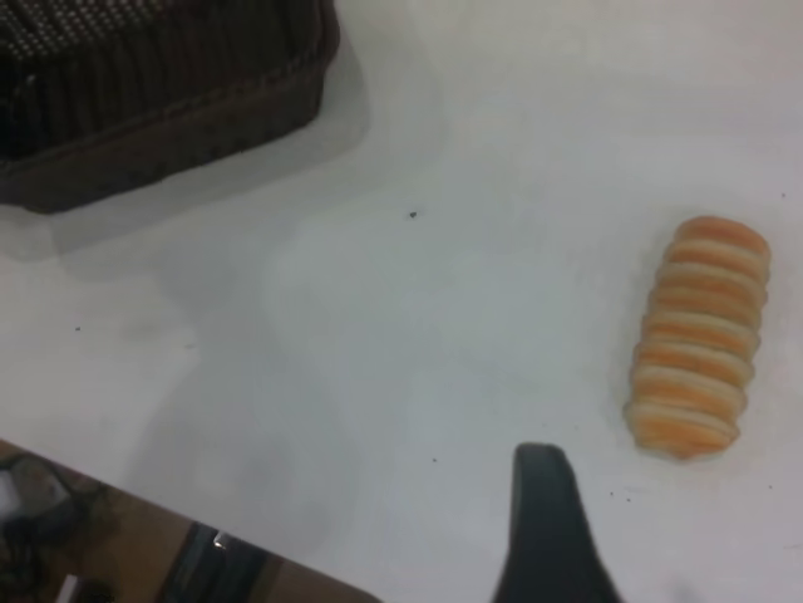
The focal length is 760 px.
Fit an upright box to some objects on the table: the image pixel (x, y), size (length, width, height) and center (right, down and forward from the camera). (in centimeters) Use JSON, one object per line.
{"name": "bread roll", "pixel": [691, 371], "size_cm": [14.2, 6.1, 4.4], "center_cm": [17.4, 2.3, 45.6]}

